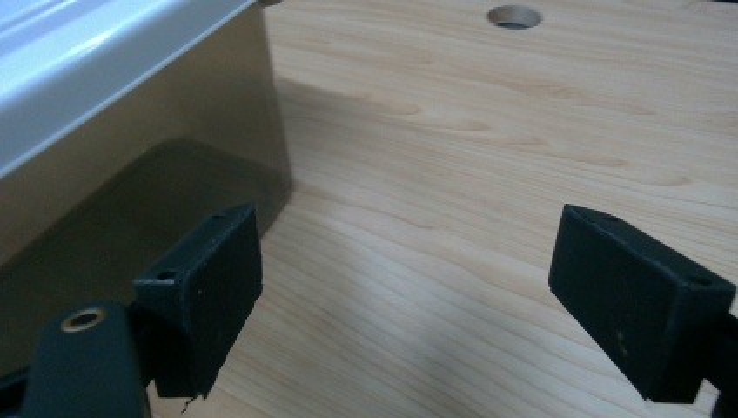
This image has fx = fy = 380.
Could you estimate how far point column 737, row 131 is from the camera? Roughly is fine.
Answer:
237 millimetres.
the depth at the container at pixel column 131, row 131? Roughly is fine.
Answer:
124 millimetres.
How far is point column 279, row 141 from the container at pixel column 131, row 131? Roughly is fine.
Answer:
84 millimetres.
